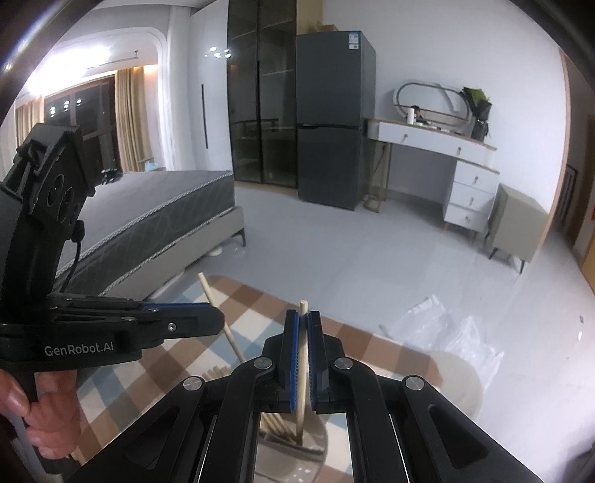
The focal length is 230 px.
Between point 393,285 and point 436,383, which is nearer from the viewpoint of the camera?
point 436,383

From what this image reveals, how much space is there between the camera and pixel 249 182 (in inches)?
85.06

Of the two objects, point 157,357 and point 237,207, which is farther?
point 237,207

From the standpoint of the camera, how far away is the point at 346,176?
5.195 ft

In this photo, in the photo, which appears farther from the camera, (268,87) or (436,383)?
(268,87)

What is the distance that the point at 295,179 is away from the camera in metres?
1.908

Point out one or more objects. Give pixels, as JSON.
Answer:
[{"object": "upright wooden chopstick", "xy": [302, 371]}, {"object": "glass cup", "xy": [292, 452]}]

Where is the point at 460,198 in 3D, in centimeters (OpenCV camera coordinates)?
(108.6, -40.9, 127.4)

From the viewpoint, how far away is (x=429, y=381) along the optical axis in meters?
0.314

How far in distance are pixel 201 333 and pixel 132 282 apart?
2.772 feet

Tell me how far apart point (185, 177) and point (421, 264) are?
4.609 ft

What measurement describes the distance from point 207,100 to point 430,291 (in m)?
2.594

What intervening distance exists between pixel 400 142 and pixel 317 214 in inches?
31.32

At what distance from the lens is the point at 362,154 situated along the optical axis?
1499mm

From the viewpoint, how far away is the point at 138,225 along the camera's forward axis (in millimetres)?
694

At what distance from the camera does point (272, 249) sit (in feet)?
4.231

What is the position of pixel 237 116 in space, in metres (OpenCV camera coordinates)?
(-0.625, -1.336, 1.808)

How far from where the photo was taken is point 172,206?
2.685 ft
